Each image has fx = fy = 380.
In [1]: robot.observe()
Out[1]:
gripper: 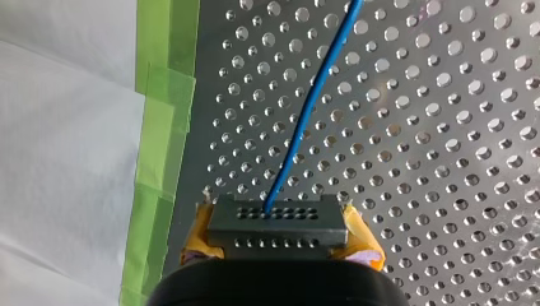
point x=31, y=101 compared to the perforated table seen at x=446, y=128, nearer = The perforated table seen at x=446, y=128.
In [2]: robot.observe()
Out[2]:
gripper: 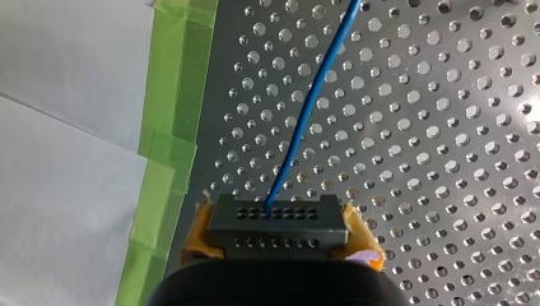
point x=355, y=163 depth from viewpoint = 29.0 centimeters.
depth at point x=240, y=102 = 30.0 centimeters.
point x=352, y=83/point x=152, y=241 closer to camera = Point x=352, y=83.
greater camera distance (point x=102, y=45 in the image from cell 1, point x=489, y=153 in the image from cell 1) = Point x=102, y=45 in the image from cell 1.
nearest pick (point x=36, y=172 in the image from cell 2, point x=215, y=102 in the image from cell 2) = Point x=215, y=102 in the image from cell 2.
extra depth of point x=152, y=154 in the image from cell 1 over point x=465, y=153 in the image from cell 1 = 7.0 centimeters.
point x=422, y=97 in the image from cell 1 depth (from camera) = 25.6 centimeters.
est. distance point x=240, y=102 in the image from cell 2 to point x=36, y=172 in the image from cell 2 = 22.2 centimeters.
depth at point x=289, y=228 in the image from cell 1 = 11.0 centimeters.
